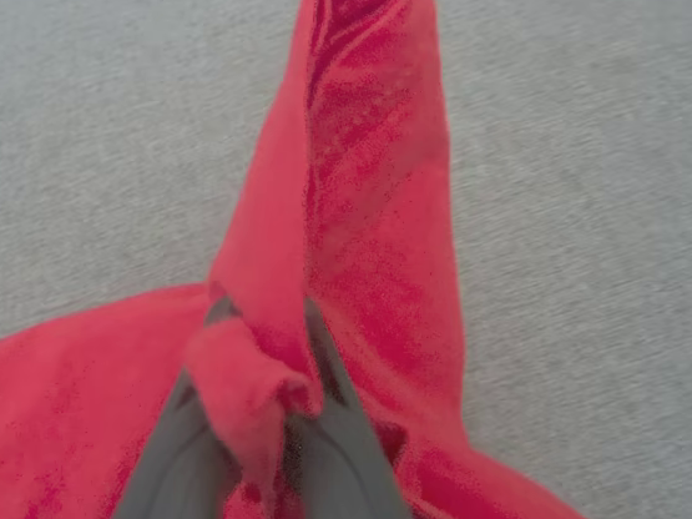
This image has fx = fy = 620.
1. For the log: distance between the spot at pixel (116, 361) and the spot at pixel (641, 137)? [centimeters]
Approximately 19 cm
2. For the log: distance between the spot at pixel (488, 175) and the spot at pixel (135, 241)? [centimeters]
Approximately 12 cm
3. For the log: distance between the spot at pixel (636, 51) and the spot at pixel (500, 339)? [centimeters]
Approximately 13 cm
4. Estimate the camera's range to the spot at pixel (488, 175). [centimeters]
Approximately 21 cm
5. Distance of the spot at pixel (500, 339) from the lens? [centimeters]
Approximately 19 cm
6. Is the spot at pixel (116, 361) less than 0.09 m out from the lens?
No
